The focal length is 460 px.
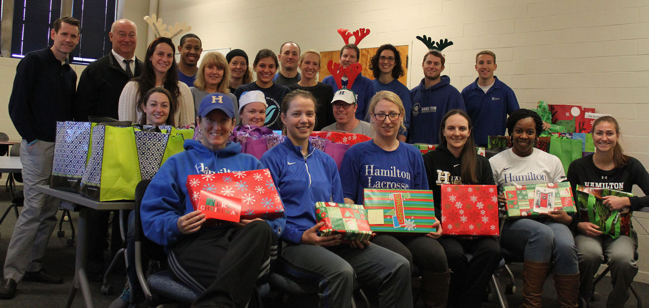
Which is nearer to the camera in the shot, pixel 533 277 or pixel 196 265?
pixel 196 265

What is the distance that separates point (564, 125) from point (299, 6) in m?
4.23

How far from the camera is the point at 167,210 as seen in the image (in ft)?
6.73

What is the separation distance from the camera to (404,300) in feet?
7.29

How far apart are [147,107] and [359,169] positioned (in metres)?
1.40

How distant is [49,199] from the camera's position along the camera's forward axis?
3287 mm

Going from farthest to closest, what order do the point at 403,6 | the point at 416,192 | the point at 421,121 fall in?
1. the point at 403,6
2. the point at 421,121
3. the point at 416,192

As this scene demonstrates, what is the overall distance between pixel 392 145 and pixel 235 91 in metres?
1.65

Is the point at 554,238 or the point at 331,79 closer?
the point at 554,238

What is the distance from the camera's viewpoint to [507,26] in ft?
17.1

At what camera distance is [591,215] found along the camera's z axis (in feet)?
10.0

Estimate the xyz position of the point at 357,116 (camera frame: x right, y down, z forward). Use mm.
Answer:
(296, -343, 4211)

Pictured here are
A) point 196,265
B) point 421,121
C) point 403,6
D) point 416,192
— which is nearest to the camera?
point 196,265

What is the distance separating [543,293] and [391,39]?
3.70 m

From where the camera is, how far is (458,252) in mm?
2641

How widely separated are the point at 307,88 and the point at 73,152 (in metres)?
2.08

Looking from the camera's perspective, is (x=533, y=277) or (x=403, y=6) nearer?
(x=533, y=277)

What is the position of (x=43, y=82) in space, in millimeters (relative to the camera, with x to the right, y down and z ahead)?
(-2061, -522, 3404)

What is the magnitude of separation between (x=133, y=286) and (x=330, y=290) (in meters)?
0.88

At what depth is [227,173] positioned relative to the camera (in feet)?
6.70

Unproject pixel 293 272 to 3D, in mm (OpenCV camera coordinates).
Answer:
(-146, 559, 2188)

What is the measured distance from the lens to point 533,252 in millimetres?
2824

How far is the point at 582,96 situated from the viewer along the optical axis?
189 inches
